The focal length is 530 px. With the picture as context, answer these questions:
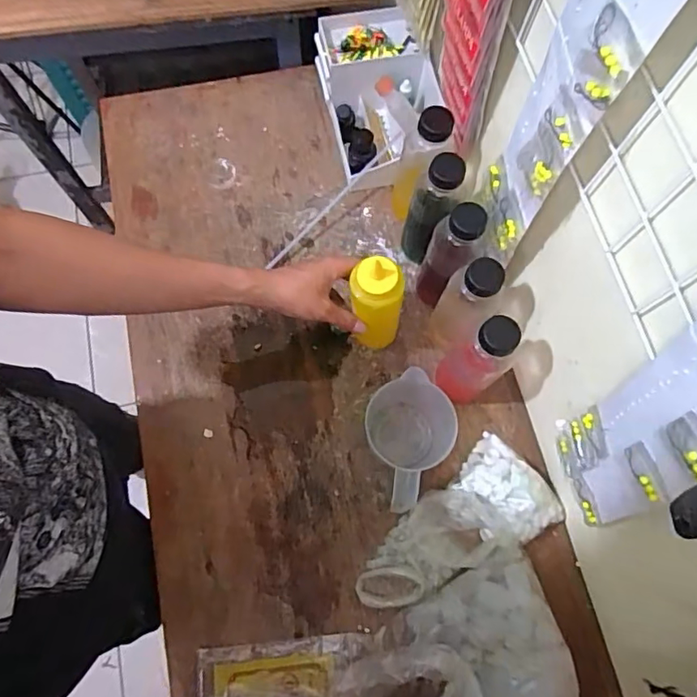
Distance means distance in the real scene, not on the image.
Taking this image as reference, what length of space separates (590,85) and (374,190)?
45.1 cm

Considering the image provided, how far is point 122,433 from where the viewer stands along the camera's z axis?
0.722 meters

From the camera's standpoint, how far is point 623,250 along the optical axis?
1.452ft

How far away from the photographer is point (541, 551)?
2.126 ft

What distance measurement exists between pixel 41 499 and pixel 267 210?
0.516m

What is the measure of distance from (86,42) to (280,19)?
1.008 ft

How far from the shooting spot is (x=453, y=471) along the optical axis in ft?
2.224

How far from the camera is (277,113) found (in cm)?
84.1

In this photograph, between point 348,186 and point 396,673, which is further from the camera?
point 348,186

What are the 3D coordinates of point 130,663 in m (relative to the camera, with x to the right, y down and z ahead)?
(-0.521, 0.754, 1.272)

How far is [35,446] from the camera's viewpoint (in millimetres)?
408

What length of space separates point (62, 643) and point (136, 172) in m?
0.618

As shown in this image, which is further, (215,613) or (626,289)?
(215,613)

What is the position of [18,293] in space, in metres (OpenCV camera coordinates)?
(-0.273, -0.045, 0.439)

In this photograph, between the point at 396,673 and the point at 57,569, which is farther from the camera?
the point at 396,673

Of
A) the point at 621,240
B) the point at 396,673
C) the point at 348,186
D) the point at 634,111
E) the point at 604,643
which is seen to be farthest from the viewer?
the point at 348,186

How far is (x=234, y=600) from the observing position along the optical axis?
629mm

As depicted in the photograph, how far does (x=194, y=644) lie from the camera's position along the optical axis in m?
0.611

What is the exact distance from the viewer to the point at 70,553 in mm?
428

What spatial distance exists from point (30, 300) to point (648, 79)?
50.3 cm

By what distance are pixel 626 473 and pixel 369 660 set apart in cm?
33.2

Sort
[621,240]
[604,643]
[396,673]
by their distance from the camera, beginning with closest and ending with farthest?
[621,240] < [396,673] < [604,643]

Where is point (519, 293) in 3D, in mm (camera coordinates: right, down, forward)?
(216, -69, 674)
